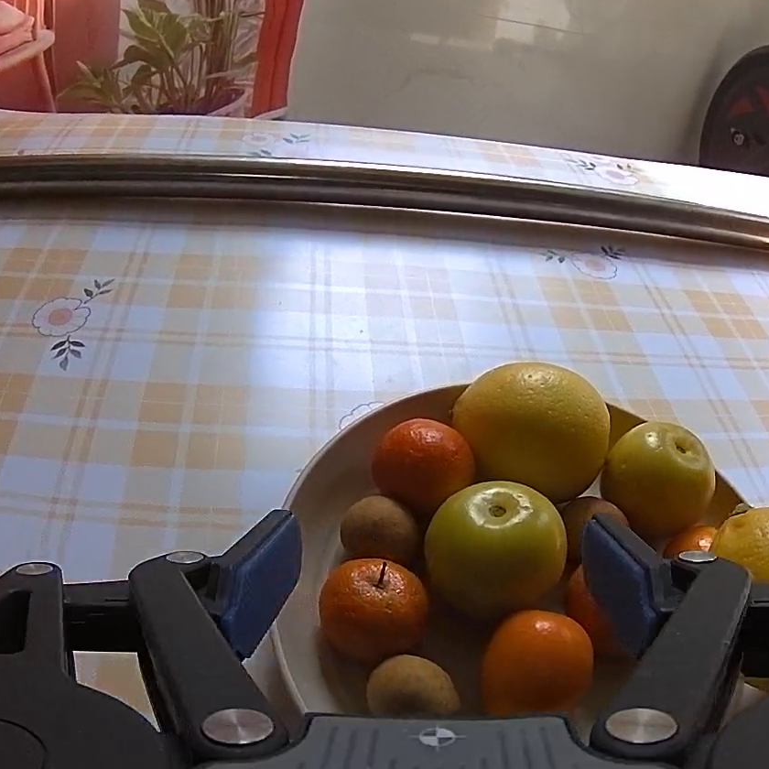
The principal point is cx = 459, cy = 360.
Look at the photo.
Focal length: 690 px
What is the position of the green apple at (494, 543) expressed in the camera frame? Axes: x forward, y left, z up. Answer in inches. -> (8.3, -0.7, -2.2)
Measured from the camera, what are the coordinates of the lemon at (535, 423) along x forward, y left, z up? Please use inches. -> (9.9, -1.4, -0.9)
